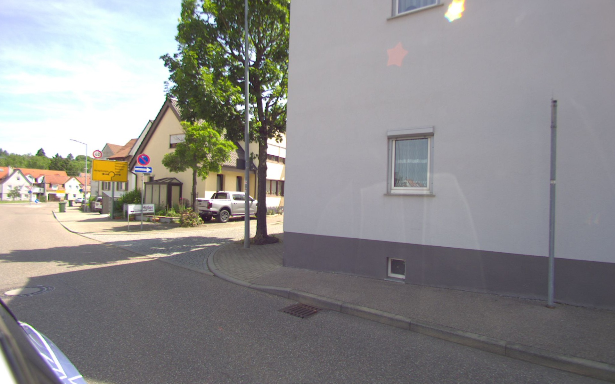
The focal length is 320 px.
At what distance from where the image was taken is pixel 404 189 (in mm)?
5686

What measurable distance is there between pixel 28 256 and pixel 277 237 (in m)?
6.33

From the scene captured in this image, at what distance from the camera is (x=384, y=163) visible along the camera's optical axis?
5.88m

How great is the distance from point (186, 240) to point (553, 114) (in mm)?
10360

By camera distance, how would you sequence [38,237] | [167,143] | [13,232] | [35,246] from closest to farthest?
[35,246] → [38,237] → [13,232] → [167,143]

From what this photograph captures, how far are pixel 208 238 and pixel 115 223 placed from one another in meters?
9.75

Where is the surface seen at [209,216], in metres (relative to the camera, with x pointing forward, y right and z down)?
(20.26, -5.93, 1.59)

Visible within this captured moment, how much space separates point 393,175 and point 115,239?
10285 millimetres

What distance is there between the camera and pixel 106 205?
94.7 feet

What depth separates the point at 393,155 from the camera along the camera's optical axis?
19.3 ft

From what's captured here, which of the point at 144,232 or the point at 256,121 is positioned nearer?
the point at 256,121

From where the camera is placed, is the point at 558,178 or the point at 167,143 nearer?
the point at 558,178

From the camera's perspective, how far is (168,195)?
21.4 metres

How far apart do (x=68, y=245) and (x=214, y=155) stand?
361 inches

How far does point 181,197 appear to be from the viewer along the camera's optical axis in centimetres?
2213

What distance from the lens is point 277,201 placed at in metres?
26.4

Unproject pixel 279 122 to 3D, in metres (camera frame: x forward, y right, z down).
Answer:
(11.68, -0.86, -2.42)

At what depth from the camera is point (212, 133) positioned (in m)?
16.6

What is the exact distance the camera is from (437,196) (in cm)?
540

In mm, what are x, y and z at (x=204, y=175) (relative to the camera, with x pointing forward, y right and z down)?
(18874, -5824, -861)

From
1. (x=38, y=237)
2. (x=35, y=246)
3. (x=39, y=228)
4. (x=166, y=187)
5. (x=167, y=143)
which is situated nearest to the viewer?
(x=35, y=246)

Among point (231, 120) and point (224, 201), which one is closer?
point (231, 120)

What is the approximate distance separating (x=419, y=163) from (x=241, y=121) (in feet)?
19.9
